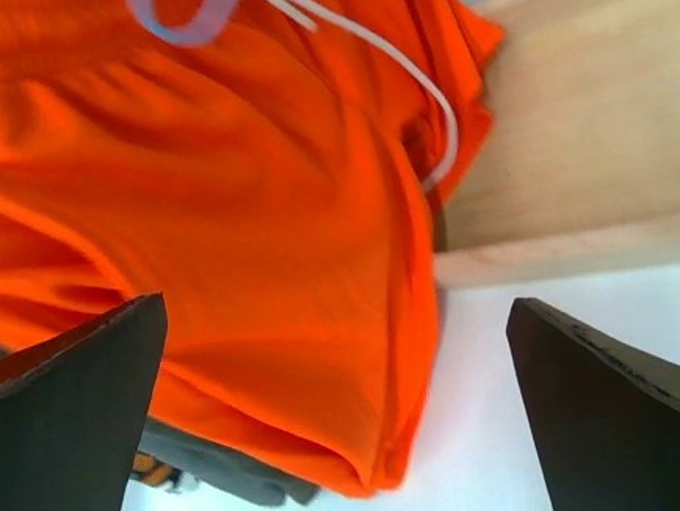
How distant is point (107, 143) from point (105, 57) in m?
0.044

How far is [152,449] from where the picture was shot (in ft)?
1.260

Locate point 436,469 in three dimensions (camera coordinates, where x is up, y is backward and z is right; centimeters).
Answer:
(-17.4, -50.5, 7.8)

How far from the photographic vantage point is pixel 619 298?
0.445 metres

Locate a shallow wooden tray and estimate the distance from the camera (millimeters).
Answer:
(646, 102), 442 millimeters

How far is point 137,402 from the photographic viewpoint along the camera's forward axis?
0.424ft

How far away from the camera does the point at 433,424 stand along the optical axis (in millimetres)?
514

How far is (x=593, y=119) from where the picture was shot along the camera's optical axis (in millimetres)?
464

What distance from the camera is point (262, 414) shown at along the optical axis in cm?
34.3

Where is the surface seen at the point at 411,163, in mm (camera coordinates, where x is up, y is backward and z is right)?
(78, -512, 60)

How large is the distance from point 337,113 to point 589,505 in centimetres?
34.7

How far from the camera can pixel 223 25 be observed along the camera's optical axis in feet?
1.107

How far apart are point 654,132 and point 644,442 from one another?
0.409 metres

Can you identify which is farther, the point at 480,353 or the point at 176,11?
the point at 480,353

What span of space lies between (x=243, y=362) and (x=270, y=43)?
0.193 m

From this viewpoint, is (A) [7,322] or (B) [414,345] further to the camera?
(B) [414,345]

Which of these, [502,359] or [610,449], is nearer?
[610,449]

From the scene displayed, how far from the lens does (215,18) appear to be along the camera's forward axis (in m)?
0.333
